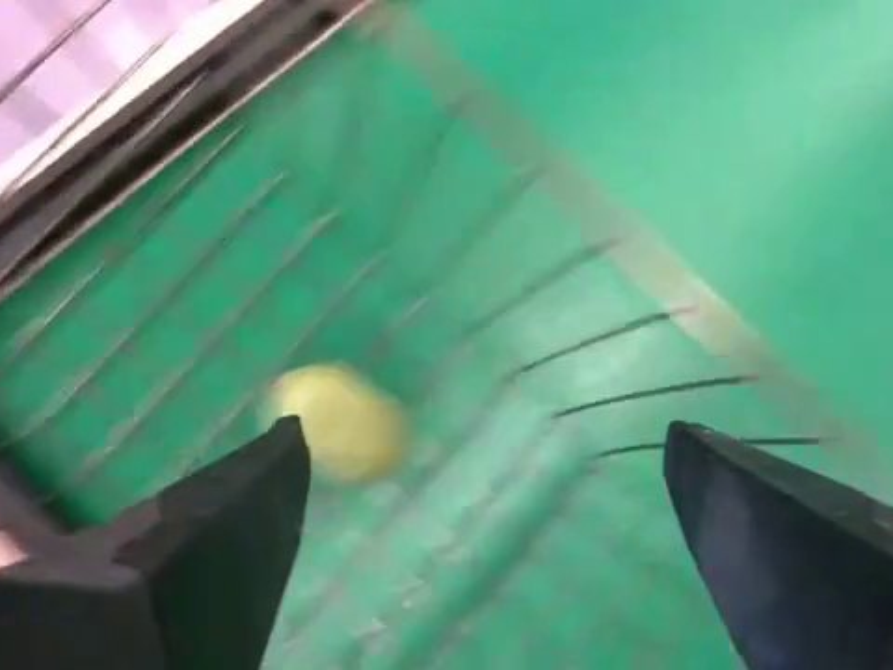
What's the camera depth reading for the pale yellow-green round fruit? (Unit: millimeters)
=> 234 mm from the camera.
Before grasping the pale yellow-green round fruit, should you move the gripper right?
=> no
